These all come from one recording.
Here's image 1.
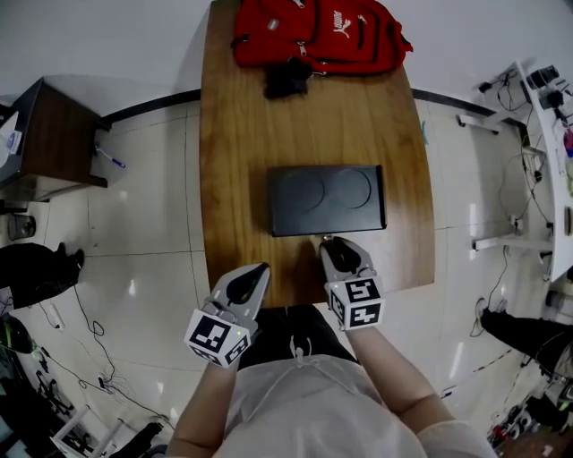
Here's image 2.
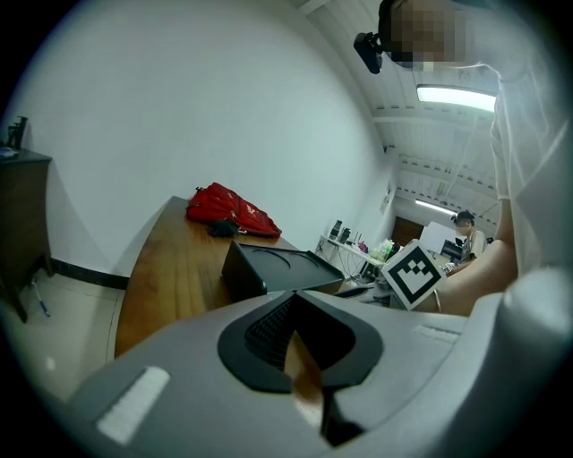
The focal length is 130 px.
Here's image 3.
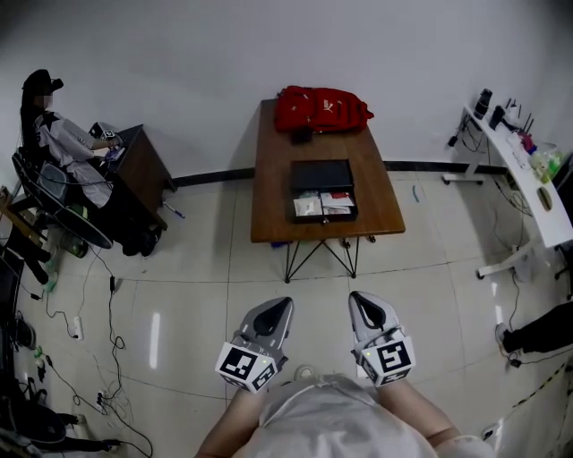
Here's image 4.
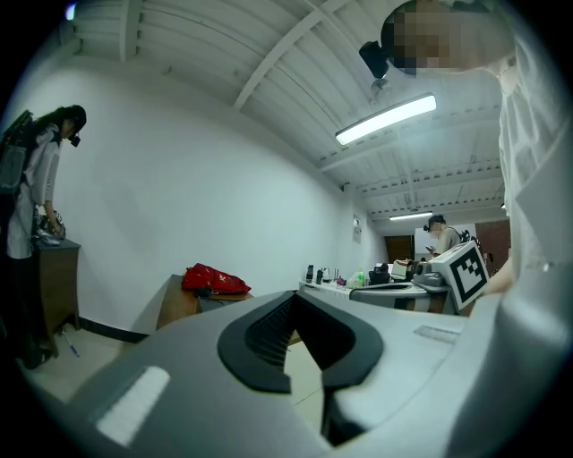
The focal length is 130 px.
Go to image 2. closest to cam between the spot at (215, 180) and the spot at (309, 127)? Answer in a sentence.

Comparing how far the spot at (215, 180) and the spot at (309, 127) are from the camera, the nearer is the spot at (215, 180).

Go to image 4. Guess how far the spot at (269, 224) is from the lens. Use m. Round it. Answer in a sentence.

Looking through the camera, the spot at (269, 224) is about 1.57 meters away.

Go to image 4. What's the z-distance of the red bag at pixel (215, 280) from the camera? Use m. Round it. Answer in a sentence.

The red bag at pixel (215, 280) lies at roughly 0.88 meters from the camera.

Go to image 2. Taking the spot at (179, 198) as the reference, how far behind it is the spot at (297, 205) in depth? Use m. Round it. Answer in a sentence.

The additional distance from the camera to the spot at (297, 205), beyond the spot at (179, 198), is 0.61 meters.

